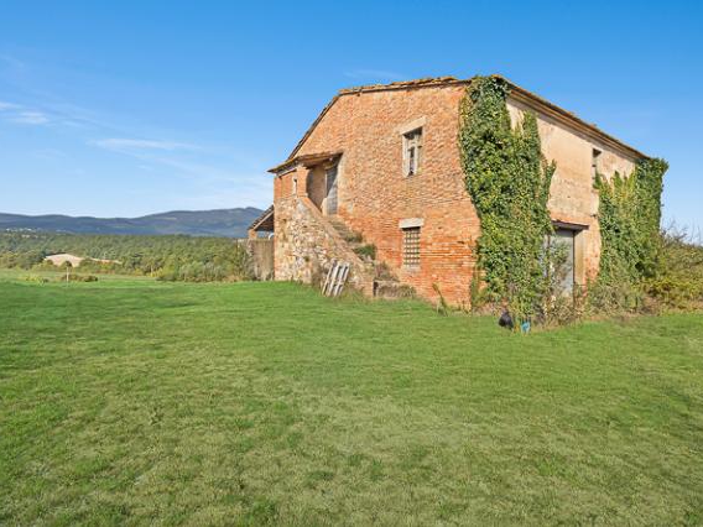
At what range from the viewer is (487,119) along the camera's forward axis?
10917mm

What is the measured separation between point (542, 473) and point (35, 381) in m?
5.44

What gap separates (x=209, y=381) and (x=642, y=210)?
17.6 meters

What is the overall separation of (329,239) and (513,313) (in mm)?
6298

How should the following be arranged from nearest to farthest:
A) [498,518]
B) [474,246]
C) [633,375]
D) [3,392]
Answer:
[498,518] → [3,392] → [633,375] → [474,246]

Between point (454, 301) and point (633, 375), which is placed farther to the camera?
point (454, 301)

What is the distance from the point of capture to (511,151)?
10.9 m

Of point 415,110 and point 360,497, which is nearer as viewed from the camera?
point 360,497

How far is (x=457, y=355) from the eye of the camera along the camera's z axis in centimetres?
702

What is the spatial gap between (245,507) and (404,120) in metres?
12.5

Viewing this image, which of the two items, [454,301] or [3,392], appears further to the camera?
[454,301]

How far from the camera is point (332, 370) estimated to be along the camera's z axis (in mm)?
5888

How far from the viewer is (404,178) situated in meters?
13.3

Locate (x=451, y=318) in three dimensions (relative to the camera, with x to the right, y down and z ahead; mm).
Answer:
(2440, 1345, 10226)

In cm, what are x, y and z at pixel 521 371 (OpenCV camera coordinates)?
(255, 162, 626)

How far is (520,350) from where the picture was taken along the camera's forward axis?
24.9 feet

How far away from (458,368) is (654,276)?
13338mm

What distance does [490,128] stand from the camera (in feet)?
35.6

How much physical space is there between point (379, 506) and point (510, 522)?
845 mm

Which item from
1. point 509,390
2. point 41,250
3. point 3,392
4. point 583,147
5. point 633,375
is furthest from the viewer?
point 41,250

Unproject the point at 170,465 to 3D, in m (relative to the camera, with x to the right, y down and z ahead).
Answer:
(-1.38, 1.54, 3.20)

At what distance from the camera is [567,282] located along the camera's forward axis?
13898 mm

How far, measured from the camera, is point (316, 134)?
18192mm
